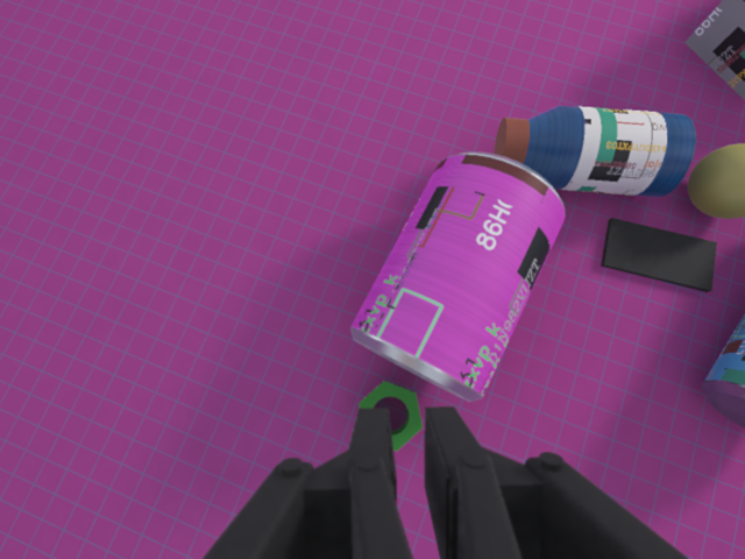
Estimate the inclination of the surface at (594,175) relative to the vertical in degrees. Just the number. 25
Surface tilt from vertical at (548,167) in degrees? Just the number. 25
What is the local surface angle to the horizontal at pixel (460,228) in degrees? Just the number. 15
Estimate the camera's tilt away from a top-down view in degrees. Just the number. 13
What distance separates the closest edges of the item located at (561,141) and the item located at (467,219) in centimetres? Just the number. 2.1
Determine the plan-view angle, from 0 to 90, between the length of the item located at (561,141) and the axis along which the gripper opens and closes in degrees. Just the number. 7
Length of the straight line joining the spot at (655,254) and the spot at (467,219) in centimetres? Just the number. 14.5
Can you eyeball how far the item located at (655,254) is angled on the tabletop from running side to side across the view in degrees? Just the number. 15
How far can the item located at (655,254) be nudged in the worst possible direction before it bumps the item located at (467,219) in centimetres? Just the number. 4.8
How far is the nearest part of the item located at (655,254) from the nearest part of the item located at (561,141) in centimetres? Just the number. 1.5
